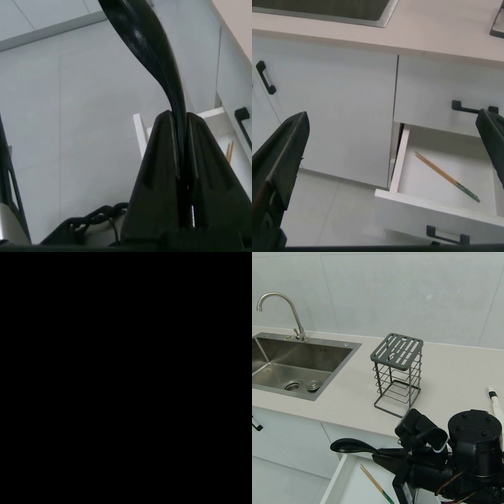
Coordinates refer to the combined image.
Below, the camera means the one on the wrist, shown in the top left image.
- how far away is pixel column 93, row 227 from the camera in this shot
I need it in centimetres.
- 81.2 cm
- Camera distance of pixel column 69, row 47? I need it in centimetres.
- 161.6 cm
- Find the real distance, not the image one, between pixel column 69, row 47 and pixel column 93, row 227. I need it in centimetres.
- 122.1 cm
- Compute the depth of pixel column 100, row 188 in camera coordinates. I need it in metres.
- 1.095 m
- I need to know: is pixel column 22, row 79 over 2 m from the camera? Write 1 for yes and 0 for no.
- 0
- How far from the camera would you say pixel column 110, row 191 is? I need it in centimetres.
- 107.2 cm
